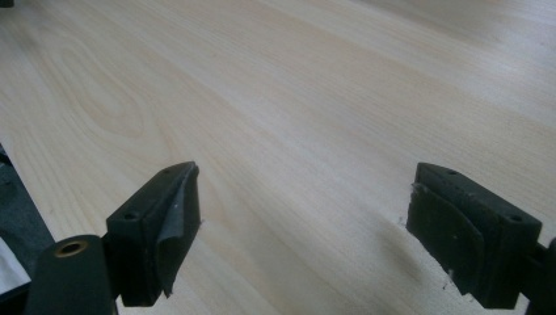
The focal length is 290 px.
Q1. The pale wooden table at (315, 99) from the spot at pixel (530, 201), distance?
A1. 10.2 cm or so.

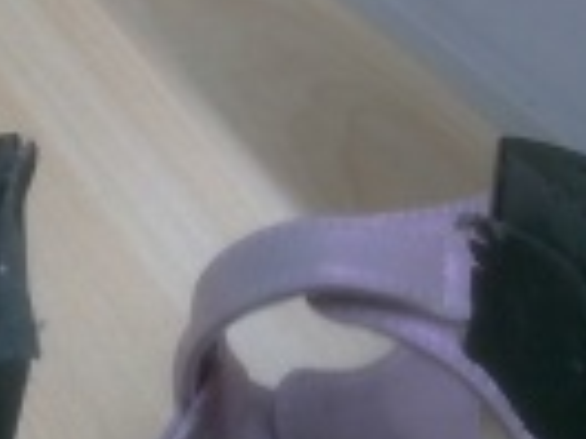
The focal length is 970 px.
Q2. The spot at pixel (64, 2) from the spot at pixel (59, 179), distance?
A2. 6.5 cm or so.

